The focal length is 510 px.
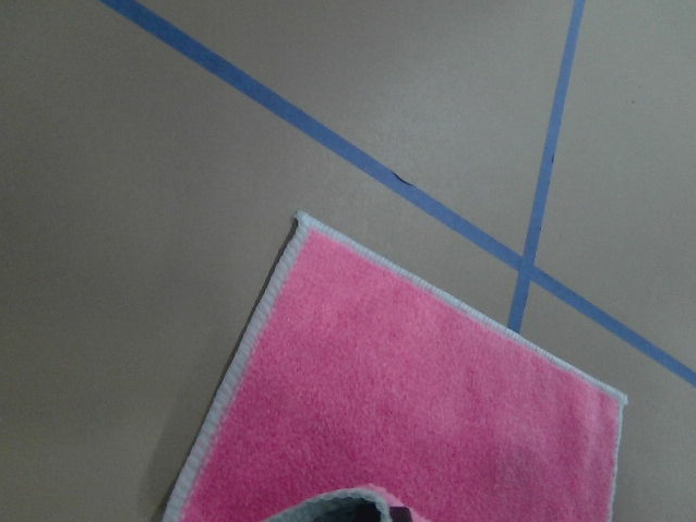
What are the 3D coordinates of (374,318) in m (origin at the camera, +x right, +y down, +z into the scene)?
(0.013, 0.028, 0.246)

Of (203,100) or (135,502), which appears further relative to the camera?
(203,100)

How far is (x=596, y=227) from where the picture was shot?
34.4cm

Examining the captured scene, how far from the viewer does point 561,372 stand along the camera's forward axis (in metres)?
0.296

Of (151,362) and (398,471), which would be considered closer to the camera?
(151,362)

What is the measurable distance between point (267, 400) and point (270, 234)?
74mm

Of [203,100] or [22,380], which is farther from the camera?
[203,100]

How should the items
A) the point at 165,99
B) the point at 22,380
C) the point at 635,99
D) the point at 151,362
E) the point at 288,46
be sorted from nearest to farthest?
the point at 22,380, the point at 151,362, the point at 165,99, the point at 288,46, the point at 635,99

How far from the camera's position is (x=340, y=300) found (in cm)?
24.1

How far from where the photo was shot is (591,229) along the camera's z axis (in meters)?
0.341

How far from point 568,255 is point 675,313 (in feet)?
0.366

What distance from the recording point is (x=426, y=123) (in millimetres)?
292

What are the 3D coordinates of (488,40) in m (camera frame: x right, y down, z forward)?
(0.092, -0.145, 0.333)

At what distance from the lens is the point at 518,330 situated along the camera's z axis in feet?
0.952

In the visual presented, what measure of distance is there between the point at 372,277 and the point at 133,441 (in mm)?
126

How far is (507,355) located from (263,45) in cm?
20.8

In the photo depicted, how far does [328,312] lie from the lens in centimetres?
23.7

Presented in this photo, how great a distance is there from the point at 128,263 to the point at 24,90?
3.09 inches

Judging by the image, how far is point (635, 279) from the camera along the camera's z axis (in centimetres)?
35.2

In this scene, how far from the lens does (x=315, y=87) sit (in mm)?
262

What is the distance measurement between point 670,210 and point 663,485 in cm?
20.0

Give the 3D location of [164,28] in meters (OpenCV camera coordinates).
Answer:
(-0.084, -0.106, 0.230)

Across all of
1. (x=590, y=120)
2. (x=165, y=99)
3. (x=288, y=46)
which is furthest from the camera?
(x=590, y=120)
